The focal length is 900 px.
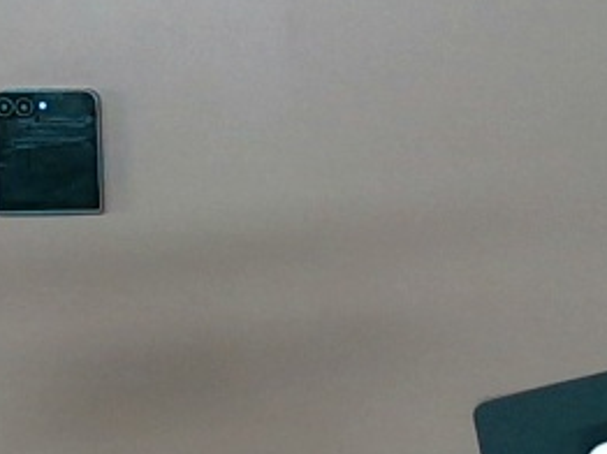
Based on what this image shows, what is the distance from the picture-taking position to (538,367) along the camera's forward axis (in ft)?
2.169

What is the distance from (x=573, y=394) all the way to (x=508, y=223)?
137mm

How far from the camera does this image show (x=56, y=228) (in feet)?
1.992

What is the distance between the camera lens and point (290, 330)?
63.8cm

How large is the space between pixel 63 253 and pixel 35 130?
0.087m

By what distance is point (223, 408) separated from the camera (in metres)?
0.644

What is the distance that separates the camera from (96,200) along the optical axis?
1.973 feet

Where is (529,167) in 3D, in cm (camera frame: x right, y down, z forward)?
(15.3, -4.1, 63.0)

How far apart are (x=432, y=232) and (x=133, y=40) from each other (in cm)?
24.3

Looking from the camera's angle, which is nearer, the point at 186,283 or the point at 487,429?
the point at 186,283

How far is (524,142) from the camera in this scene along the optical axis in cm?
62.6

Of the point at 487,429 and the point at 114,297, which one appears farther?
the point at 487,429

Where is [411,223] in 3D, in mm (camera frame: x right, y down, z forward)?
(73, -3, 631)

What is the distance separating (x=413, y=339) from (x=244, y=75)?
0.221 m

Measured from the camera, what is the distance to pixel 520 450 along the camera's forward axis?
26.45 inches

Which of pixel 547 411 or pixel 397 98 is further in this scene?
pixel 547 411

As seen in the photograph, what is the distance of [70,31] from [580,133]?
351 mm

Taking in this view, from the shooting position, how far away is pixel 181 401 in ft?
2.101

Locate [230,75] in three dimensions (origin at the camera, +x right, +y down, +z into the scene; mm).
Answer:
(-50, -102, 599)

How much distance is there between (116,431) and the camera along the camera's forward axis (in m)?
0.640

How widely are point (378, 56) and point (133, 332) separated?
0.254 m
